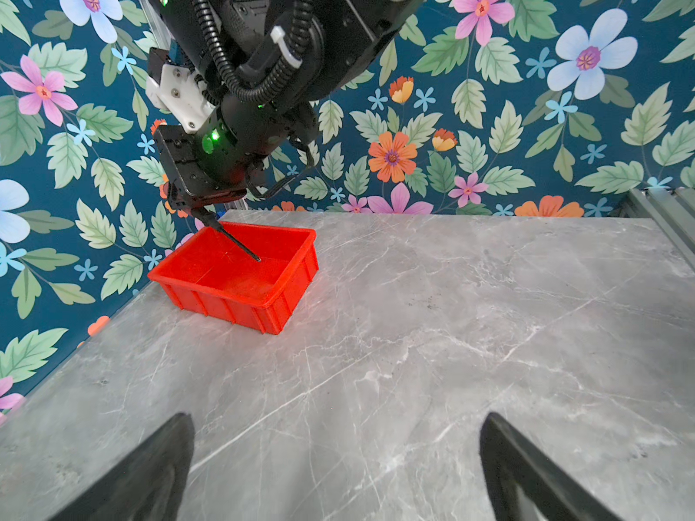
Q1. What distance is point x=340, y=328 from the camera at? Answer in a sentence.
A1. In camera coordinates, point x=340, y=328 has a depth of 346 mm.

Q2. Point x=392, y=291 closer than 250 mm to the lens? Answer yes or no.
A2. no

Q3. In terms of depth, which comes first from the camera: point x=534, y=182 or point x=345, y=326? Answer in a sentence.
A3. The nearer to the camera, of point x=534, y=182 and point x=345, y=326, is point x=345, y=326.

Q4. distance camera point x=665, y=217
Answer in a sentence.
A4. The camera sees point x=665, y=217 at a depth of 403 mm.

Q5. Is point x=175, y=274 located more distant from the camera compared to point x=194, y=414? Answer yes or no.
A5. yes

